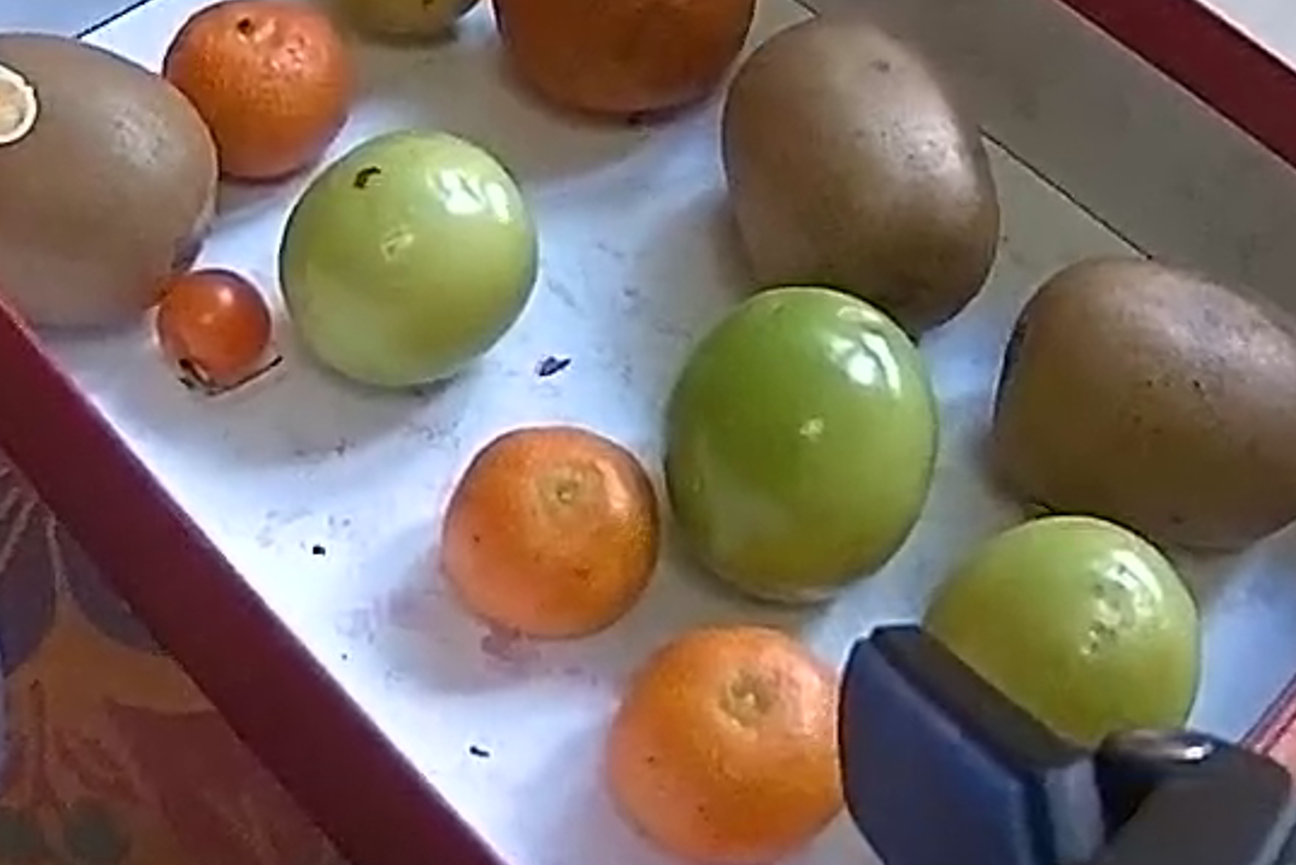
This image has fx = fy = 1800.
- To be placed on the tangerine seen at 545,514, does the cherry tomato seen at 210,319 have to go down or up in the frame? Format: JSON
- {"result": "down"}
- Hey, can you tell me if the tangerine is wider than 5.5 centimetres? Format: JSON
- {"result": false}
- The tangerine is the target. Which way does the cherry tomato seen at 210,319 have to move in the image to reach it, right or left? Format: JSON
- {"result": "right"}
